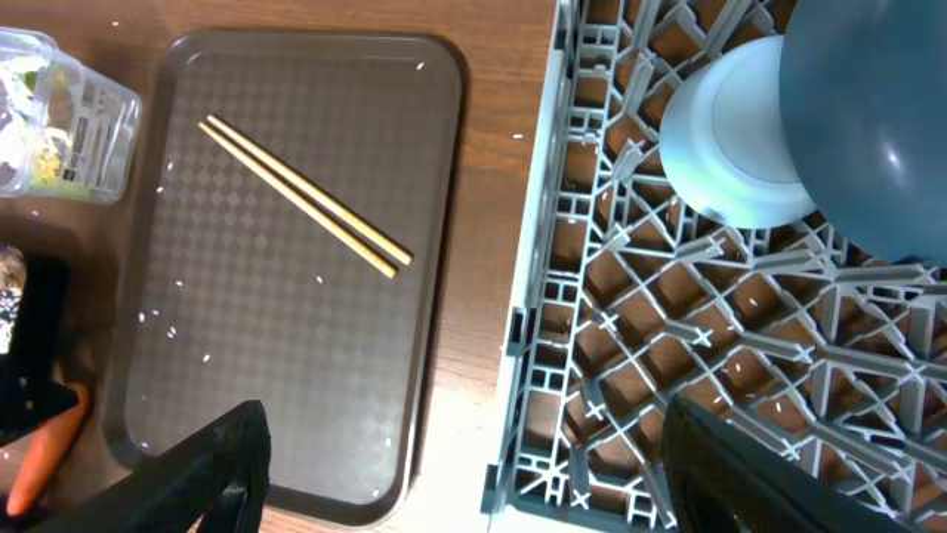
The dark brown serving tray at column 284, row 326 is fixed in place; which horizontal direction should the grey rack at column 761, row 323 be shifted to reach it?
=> Left
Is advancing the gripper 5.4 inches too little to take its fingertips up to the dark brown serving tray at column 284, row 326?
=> Yes
